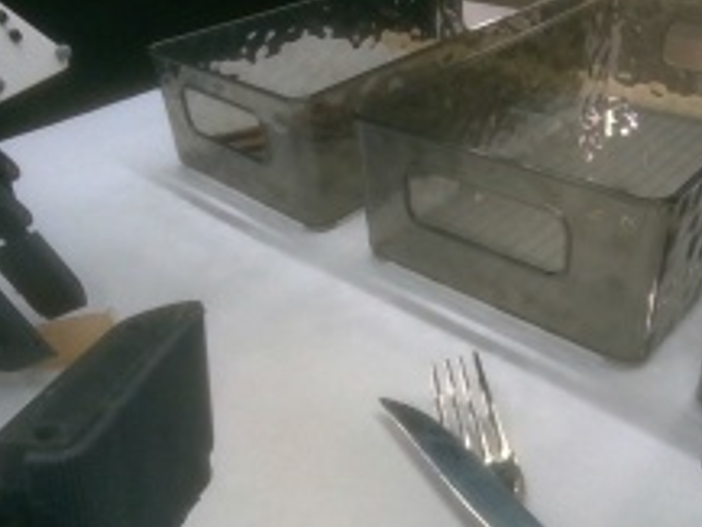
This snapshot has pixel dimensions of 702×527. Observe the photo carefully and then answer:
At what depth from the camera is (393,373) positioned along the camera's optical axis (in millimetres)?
289

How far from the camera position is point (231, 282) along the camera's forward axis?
14.13 inches

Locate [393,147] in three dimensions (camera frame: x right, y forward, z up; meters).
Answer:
(0.019, 0.312, 0.051)

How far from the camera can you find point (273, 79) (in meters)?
0.514

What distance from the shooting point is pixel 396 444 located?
0.256 meters

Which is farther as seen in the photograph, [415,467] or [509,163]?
[509,163]

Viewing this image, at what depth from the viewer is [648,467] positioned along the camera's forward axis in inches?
9.21

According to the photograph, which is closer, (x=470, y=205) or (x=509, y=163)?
(x=509, y=163)

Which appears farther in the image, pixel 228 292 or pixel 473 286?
pixel 228 292

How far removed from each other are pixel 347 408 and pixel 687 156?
27.9cm

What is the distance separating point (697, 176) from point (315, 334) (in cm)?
16.9

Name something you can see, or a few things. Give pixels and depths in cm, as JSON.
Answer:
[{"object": "knife", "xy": [506, 515], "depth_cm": 21.5}]

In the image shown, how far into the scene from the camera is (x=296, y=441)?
0.264 metres

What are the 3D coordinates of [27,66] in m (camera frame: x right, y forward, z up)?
(-0.116, 0.264, 0.071)

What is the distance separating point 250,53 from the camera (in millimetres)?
493

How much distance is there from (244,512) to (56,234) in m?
0.246

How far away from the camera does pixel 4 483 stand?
0.065m

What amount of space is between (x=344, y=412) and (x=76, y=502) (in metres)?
0.214
